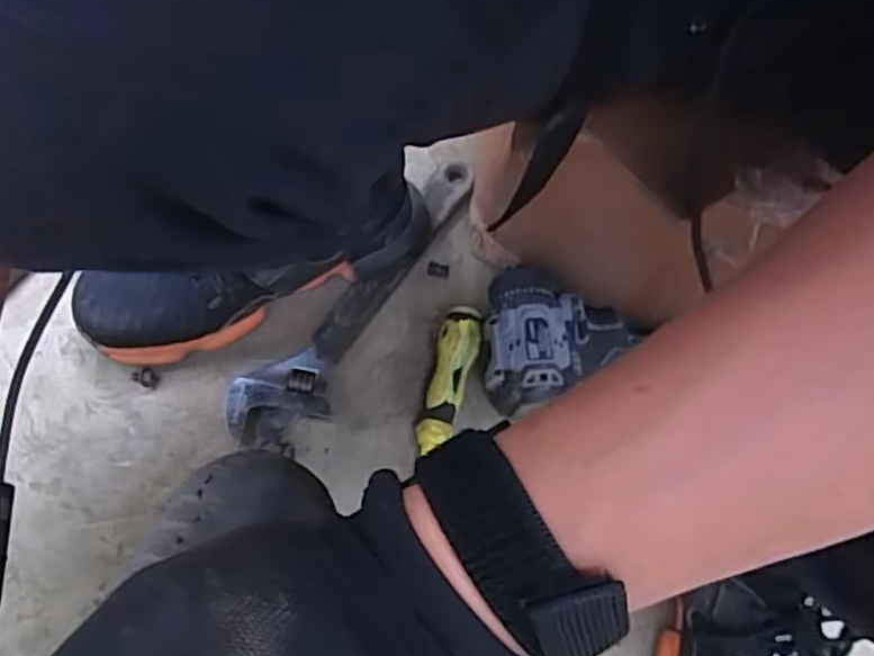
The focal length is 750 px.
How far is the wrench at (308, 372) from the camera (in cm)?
58.3
